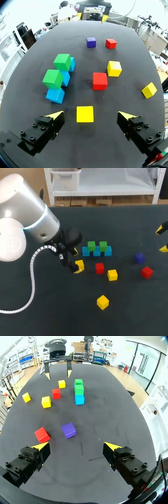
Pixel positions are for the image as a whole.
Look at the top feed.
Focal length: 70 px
**what depth is the yellow cube at pixel column 85, row 114 at
Report lengths in cm. Number only.**
12.9

**How far into the scene is the surface at column 84, row 143, counting from the camera in cm? Number only.**
12.4

**From the yellow cube at pixel column 85, row 114, how far is the surface at column 149, row 64 in cm? Number only.**
32.2

**Which of the surface at column 65, row 92 or the surface at column 149, row 64 is the shorter distance from the camera?**
surface at column 65, row 92

**Of the surface at column 40, row 64 and the surface at column 35, row 101, is the latter farther from the camera?**
nope

